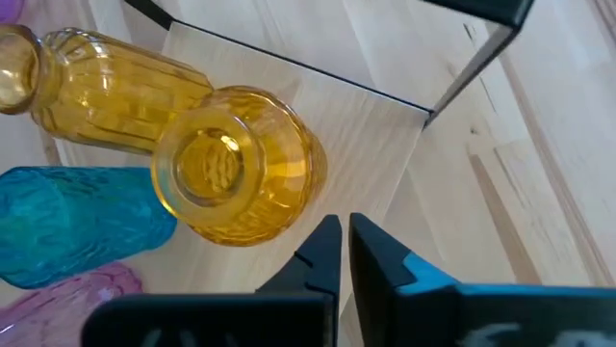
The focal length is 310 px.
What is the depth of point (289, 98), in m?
0.21
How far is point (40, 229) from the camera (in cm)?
14.9
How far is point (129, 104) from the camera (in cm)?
15.4
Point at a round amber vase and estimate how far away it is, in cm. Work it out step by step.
Location: (241, 178)
Endpoints: (183, 113), (292, 222)
Size in pixels = sqrt((292 - 183)**2 + (222 - 113)**2) = 154 px
Physical size ~ 6.2 cm
Distance from the camera = focal length * physical size / size in pixels = 310 * 6.2 / 154 = 12.5 cm
